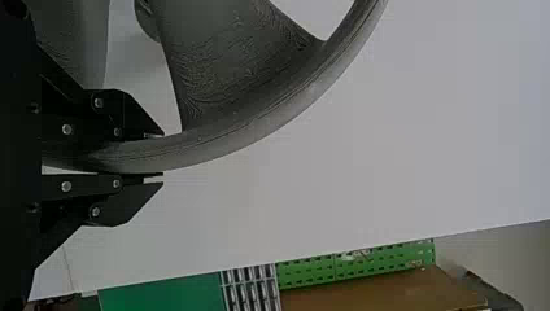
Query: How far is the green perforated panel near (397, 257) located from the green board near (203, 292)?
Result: 36.5 in
